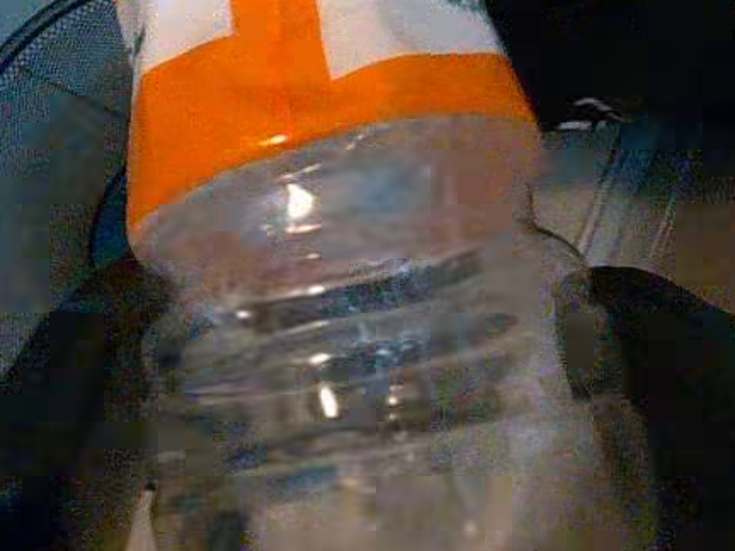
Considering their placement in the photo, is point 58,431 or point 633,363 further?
point 633,363

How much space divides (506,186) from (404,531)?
0.043 meters

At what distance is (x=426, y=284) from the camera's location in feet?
0.268

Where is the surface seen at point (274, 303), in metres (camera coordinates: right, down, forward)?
(-0.011, 0.003, 0.079)

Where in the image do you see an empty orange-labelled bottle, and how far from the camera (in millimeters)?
(322, 164), 72 millimeters

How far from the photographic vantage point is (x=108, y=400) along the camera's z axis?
7.3 cm

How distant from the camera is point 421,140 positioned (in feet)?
0.248

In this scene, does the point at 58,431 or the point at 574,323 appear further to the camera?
the point at 574,323

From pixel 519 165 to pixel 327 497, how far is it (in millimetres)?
47

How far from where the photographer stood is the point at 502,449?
0.268 ft

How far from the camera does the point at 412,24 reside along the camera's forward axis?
0.254 ft

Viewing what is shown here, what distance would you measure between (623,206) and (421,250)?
55.2cm

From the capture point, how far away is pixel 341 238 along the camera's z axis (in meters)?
0.077

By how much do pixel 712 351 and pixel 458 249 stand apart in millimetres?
29

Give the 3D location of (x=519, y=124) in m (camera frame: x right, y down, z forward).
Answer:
(0.019, -0.019, 0.087)

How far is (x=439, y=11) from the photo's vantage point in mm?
81

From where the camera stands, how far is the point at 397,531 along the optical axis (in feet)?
0.263
